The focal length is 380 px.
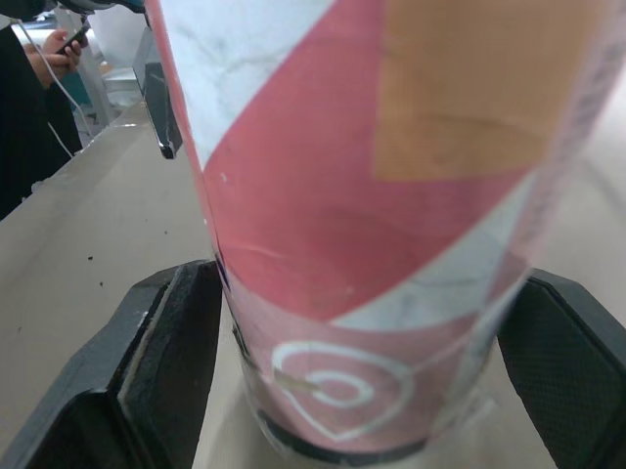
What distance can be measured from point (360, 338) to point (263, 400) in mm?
33

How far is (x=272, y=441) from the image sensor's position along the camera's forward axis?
8.6cm

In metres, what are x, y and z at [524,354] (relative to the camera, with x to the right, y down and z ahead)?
(0.042, 0.024, 0.076)

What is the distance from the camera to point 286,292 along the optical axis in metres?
0.060

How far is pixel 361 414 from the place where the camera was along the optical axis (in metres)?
0.069

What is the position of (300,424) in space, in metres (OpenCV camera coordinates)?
(-0.002, 0.037, 0.075)

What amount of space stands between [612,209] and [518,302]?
0.118m

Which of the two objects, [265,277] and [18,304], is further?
[18,304]

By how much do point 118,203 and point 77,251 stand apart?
0.102 feet

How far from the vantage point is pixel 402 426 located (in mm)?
72

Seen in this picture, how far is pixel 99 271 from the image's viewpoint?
134mm

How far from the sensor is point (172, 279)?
7.5 centimetres

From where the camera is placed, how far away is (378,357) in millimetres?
62

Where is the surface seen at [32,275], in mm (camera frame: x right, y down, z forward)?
(-98, 14, 133)

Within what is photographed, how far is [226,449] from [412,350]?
5.2cm

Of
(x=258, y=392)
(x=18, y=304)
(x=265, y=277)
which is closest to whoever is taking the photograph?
(x=265, y=277)

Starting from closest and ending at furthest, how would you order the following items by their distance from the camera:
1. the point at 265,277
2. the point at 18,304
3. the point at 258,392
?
the point at 265,277 → the point at 258,392 → the point at 18,304

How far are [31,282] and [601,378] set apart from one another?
0.158m

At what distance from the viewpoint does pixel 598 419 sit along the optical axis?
0.061m

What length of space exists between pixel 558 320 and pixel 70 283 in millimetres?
140

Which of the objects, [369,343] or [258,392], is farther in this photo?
[258,392]

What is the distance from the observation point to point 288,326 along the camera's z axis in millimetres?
63
